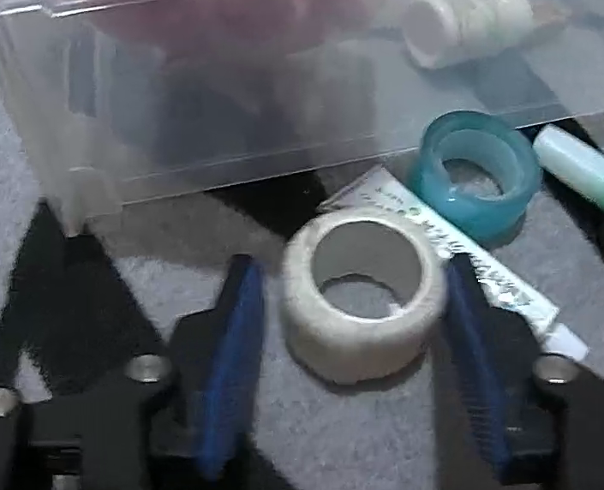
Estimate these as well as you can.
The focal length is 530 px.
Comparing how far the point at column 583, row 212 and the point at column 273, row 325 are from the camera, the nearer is the point at column 273, row 325.
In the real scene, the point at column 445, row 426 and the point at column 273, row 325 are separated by 2.0 inches, point to point.
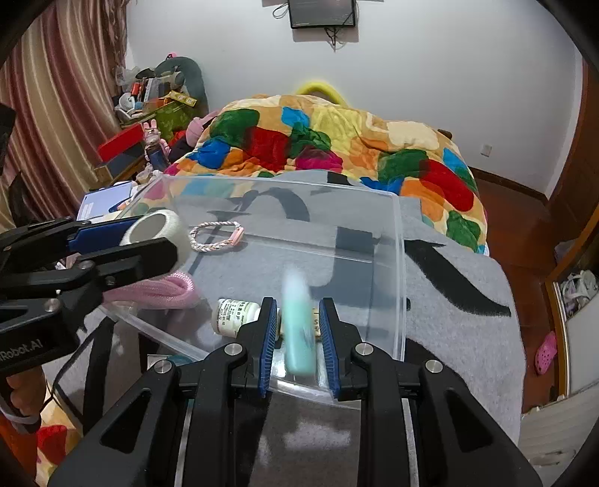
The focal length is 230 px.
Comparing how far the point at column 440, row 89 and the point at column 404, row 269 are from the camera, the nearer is the point at column 404, row 269.
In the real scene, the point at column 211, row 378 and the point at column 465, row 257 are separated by 10.7 inches, point to point.
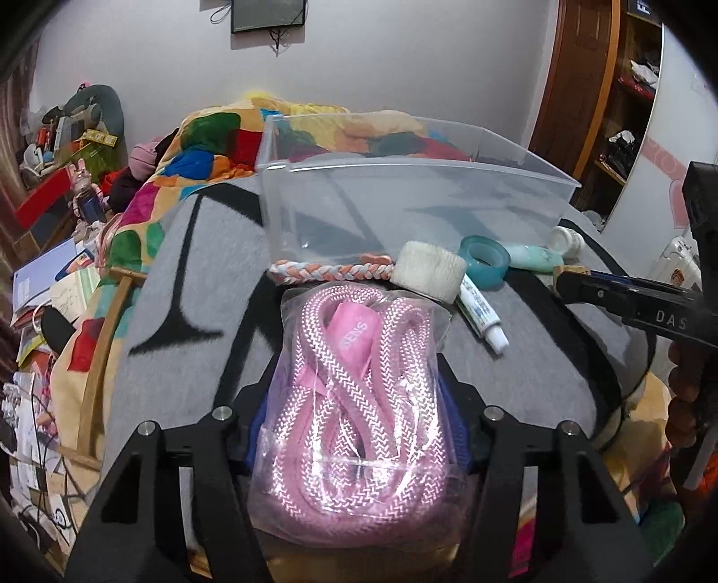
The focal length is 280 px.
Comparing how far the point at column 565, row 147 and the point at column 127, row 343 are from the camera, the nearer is the point at column 127, row 343.
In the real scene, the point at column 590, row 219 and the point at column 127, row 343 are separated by 71.6 inches, point to point.
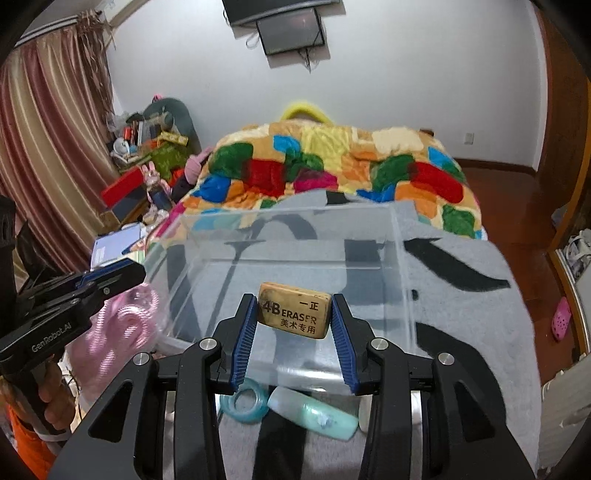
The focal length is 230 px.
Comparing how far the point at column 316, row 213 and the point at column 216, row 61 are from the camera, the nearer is the point at column 316, row 213.
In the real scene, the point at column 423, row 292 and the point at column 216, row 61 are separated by 71.4 inches, point to point.
